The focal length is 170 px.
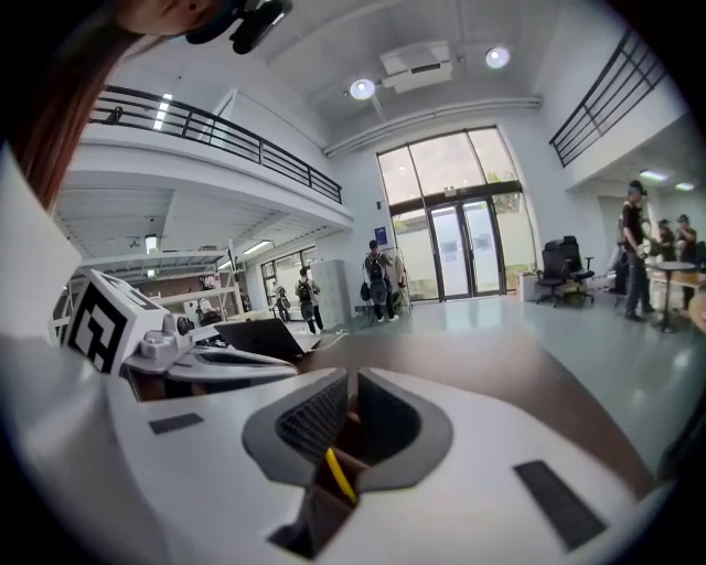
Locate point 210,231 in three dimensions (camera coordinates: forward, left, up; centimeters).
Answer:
(269.6, 294.5, 104.8)

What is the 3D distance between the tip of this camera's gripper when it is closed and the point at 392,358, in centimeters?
48.1

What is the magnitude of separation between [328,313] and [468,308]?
10.683 feet

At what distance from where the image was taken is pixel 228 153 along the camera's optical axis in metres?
1.487

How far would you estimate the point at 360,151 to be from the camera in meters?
3.809

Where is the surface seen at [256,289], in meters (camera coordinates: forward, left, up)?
(5.774, 3.707, -0.272)

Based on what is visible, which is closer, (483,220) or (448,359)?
(448,359)

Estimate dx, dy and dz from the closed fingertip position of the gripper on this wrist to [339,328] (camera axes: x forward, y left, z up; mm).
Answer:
(3615, 343, -996)

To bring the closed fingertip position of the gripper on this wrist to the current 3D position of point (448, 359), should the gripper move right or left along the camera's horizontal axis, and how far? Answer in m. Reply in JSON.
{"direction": "right", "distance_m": 0.296}

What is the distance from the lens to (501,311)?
7.839 feet

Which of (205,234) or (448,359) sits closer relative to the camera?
(448,359)

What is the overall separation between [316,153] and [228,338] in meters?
4.473

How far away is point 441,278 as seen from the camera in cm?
387.5

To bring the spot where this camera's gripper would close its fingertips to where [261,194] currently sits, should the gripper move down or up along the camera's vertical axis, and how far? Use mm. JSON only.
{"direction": "up", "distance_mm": 1271}

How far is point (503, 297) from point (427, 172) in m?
3.494

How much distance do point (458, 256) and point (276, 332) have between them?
4.274m

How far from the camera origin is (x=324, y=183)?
3.542m

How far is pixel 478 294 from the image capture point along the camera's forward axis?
353.9 cm

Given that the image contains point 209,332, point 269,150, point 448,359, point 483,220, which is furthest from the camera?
point 483,220

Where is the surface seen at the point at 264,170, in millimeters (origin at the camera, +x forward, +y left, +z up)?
(1954, 1294, 1607)

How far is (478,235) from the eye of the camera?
3.364m

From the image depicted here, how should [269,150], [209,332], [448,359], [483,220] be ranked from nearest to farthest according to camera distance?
1. [448,359]
2. [209,332]
3. [269,150]
4. [483,220]

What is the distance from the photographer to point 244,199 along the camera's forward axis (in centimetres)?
189.0

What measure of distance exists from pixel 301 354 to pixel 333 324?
373.5cm

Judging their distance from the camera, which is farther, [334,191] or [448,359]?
[334,191]

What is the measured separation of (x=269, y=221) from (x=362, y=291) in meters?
2.550

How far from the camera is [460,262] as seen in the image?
3647mm
